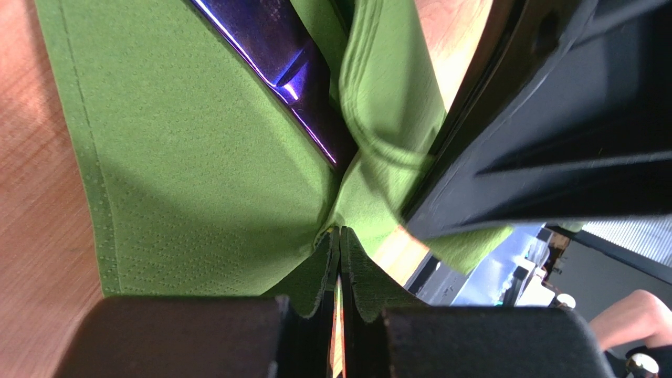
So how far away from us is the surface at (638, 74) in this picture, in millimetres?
Roughly 78 millimetres
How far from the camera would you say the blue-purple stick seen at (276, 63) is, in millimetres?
Roughly 91 millimetres
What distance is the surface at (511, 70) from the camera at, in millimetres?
Roughly 80 millimetres
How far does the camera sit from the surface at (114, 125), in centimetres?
Roughly 7.2 centimetres
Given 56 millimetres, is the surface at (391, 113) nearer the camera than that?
Nope
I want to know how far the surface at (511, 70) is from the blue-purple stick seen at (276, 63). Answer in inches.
Roughly 2.3 inches
